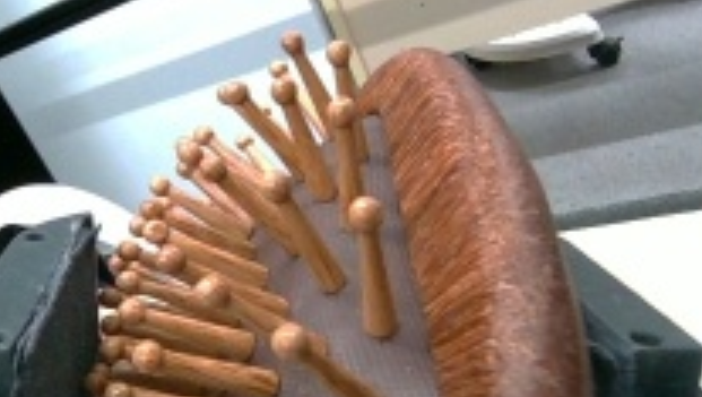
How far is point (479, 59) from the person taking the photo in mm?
1972

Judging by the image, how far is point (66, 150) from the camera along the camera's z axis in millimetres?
1631

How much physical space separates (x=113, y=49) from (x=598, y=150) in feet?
3.182

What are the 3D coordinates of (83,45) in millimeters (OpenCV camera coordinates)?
(-553, -317, 1466)

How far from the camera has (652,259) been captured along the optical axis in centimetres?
33.2

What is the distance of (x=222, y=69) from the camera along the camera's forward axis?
1.430 meters

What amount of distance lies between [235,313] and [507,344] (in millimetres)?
48

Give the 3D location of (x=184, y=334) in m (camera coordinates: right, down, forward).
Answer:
(-0.023, 0.019, 0.101)

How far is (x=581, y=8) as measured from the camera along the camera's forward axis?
1.273m

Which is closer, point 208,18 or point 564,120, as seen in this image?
point 208,18

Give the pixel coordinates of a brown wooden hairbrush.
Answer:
(479,330)

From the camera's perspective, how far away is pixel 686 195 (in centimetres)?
131.1

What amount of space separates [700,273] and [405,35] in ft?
3.554

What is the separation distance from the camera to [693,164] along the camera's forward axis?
137.1 centimetres

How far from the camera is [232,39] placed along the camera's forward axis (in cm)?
138.8

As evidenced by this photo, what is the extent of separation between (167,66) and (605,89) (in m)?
0.924
